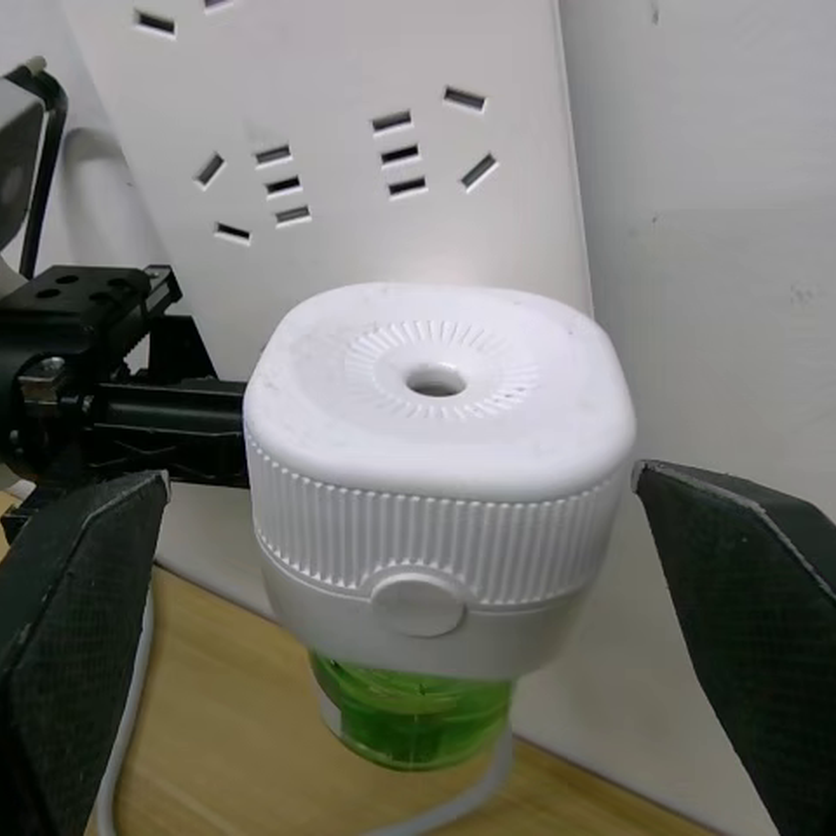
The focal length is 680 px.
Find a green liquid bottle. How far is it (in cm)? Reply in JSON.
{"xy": [404, 721], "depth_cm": 13.1}
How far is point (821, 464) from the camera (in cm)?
16.0
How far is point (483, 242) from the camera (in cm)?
13.9
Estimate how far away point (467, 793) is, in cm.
29.7
